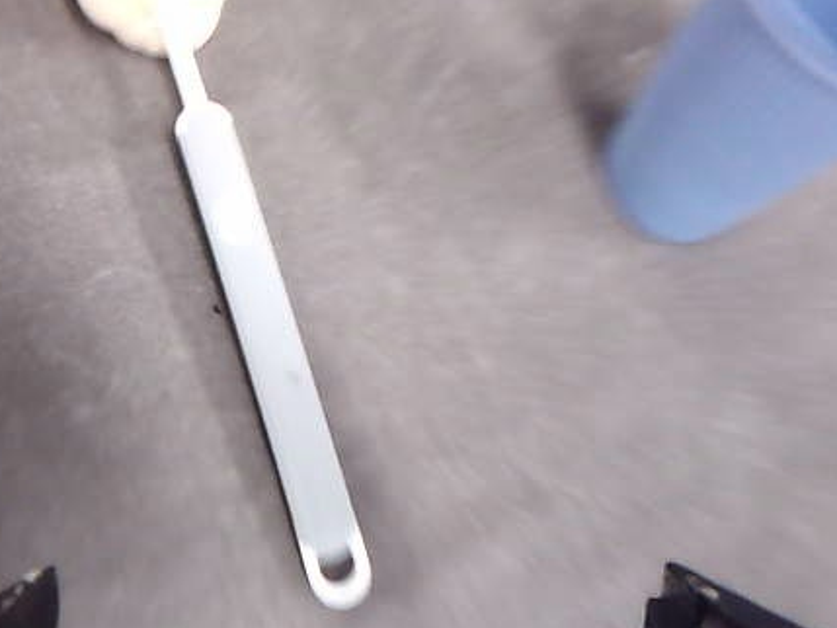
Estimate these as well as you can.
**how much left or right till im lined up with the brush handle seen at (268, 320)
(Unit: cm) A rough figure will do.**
That's 3 cm to the left.

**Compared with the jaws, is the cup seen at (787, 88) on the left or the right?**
Right, that's it.

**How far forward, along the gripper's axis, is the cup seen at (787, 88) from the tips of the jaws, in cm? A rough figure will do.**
About 17 cm, forward only.

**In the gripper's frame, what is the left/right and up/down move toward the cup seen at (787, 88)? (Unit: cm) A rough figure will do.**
You'd move 13 cm to the right and 7 cm up.

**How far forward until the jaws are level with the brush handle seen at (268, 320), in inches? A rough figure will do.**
Around 6 in forward.

